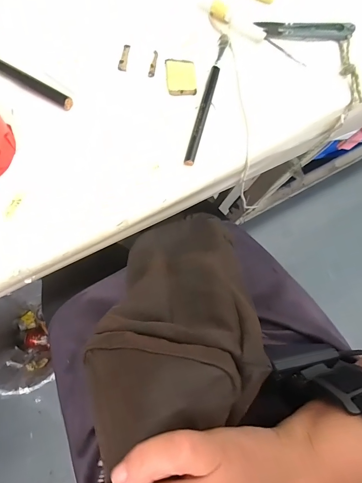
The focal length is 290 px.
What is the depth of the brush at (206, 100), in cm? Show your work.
Edge pixels: (225, 34), (187, 165)
Physical size across the line of sight ≈ 13.8 cm
Size in the image = √((225 − 187)² + (165 − 34)²) = 136 px
Depth = focal length × physical size / size in the image = 290 × 13.8 / 136 = 29.4 cm
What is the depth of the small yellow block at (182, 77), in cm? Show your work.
Edge pixels: (180, 60), (180, 96)
Physical size across the line of sight ≈ 3.7 cm
Size in the image = 96 − 60 = 36 px
Depth = focal length × physical size / size in the image = 290 × 3.7 / 36 = 29.8 cm
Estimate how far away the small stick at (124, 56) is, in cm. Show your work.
Edge pixels: (126, 44), (121, 71)
Physical size across the line of sight ≈ 2.8 cm
Size in the image = √((126 − 121)² + (71 − 44)²) = 27 px
Depth = focal length × physical size / size in the image = 290 × 2.8 / 27 = 30.1 cm
